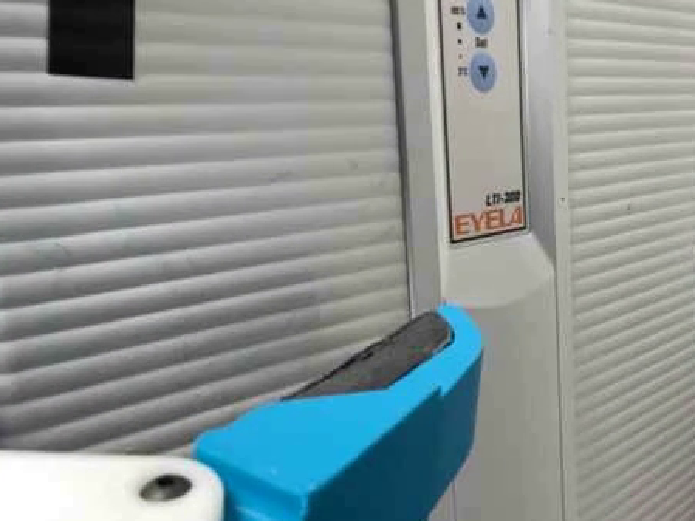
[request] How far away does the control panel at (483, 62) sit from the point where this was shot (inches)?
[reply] 8.3 in
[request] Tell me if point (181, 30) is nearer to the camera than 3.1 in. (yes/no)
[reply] No
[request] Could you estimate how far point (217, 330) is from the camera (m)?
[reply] 0.176 m
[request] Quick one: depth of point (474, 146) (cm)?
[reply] 21.4 cm
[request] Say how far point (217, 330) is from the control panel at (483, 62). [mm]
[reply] 114 mm
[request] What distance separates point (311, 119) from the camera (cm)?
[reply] 18.2 cm
